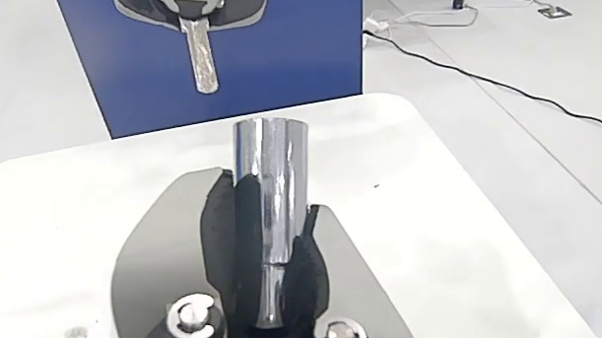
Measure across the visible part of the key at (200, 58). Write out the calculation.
Physical size ~ 2.6 cm
Endpoints: (192, 20), (208, 94)
Size in pixels = sqrt((208 - 192)**2 + (94 - 20)**2) = 76 px
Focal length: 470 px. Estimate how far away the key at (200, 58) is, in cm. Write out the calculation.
Depth = focal length * physical size / size in pixels = 470 * 2.6 / 76 = 16.1 cm
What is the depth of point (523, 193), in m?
1.382
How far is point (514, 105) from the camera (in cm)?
172.4
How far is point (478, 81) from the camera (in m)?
1.880
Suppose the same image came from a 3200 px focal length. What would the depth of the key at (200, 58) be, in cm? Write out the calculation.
Depth = focal length * physical size / size in pixels = 3200 * 2.6 / 76 = 109.5 cm
